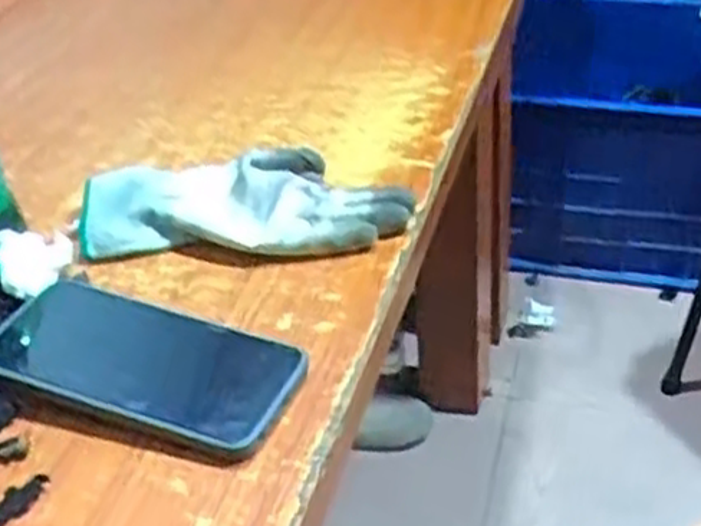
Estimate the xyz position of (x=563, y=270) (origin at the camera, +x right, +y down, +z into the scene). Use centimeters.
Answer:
(36.0, 1.3, 162.7)

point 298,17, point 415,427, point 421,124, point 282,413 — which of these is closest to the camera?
point 282,413

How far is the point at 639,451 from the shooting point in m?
1.292

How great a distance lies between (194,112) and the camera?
2.509 feet

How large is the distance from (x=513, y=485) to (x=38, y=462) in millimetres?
865

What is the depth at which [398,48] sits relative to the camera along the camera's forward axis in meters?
0.843

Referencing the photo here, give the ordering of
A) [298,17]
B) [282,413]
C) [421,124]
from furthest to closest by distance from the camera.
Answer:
[298,17] > [421,124] > [282,413]

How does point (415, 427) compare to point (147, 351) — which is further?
point (415, 427)

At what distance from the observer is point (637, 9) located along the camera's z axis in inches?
77.23

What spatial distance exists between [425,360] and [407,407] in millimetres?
101

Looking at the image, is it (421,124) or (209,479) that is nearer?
(209,479)

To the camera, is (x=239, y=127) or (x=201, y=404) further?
(x=239, y=127)

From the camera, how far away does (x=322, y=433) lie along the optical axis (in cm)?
47.8

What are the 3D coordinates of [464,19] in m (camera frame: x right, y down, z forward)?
(0.104, -0.222, 0.882)

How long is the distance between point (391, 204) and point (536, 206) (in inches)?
39.06

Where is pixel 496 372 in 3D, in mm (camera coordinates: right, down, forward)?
(217, 164, 1435)

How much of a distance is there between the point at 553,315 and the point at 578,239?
15.8 cm

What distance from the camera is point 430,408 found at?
4.241 ft

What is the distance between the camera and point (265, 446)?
0.480 m

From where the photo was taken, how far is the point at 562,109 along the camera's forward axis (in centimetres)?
145.0

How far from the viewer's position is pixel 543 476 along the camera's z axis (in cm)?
125.5

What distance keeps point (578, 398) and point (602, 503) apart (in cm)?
18.2

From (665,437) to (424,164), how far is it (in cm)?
80.0
